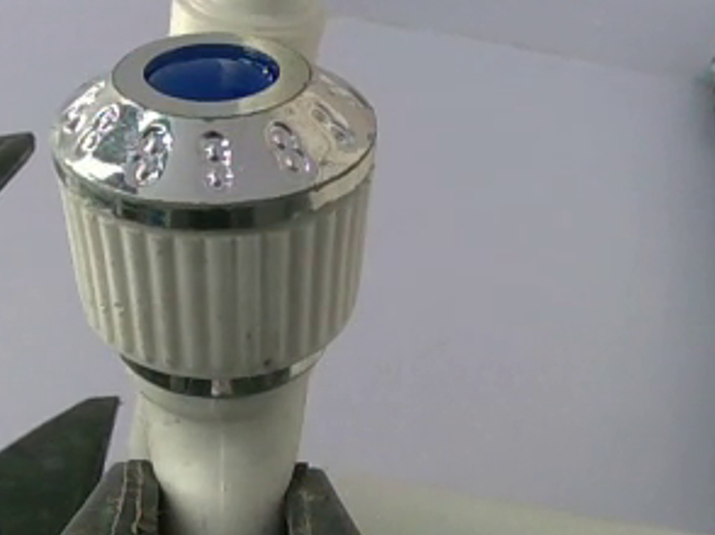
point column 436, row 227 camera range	75.4cm
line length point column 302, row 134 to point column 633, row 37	81.2cm
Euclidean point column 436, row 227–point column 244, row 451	64.0cm
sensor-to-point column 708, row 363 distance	73.8cm
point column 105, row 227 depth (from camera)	10.4cm
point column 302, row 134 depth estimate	10.6cm
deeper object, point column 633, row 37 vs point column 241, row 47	point column 633, row 37
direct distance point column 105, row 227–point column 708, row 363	70.1cm
